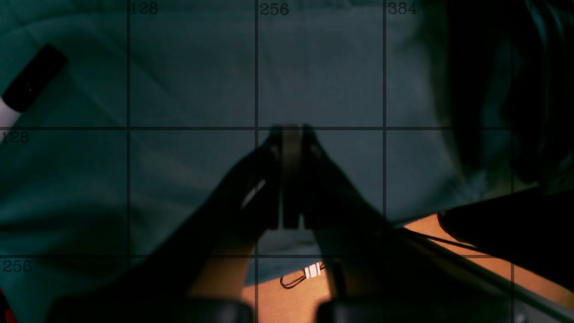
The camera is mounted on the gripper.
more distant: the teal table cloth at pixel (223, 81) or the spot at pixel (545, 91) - The spot at pixel (545, 91).
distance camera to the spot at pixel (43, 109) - 143 mm.
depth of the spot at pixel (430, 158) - 195 mm.
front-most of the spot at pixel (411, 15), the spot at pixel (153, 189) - The spot at pixel (153, 189).
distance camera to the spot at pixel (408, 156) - 191 mm.
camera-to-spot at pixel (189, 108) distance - 158 mm.
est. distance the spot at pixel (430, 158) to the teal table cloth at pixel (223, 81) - 168 mm.
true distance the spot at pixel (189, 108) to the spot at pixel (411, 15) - 176 mm.
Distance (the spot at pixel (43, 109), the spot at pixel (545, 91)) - 364 mm.
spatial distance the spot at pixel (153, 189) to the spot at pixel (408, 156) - 186 mm.
